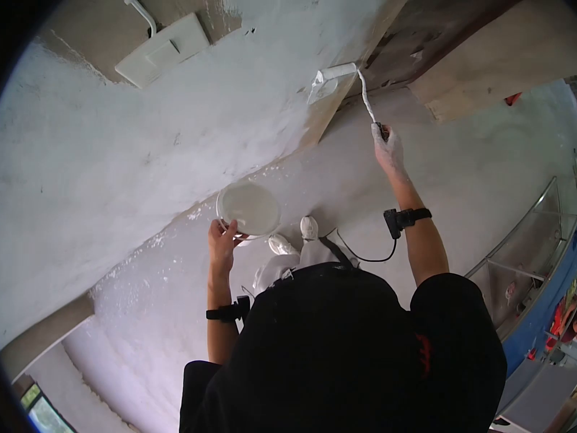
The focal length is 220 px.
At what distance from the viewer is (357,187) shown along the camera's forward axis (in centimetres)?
146.8

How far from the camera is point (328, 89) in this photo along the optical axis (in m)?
0.599

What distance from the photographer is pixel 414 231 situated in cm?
41.0

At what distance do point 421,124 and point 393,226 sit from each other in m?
1.473

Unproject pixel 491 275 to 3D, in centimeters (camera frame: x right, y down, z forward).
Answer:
(207.1, 58.3, 149.4)

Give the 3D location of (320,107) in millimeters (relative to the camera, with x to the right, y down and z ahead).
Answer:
(110, -404, 742)

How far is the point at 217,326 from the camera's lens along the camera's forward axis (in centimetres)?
40.5

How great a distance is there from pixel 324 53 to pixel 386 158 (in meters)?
0.279

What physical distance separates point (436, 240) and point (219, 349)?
50.5 cm

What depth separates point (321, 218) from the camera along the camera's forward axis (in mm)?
1452

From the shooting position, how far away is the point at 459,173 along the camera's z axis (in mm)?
1362

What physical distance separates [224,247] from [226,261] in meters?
0.032

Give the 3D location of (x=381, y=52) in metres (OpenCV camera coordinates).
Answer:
(0.416, -0.805, 0.782)

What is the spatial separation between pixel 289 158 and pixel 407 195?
1.102 meters

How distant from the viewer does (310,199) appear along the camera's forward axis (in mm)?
1465

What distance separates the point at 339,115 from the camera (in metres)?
1.476

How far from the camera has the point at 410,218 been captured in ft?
1.348
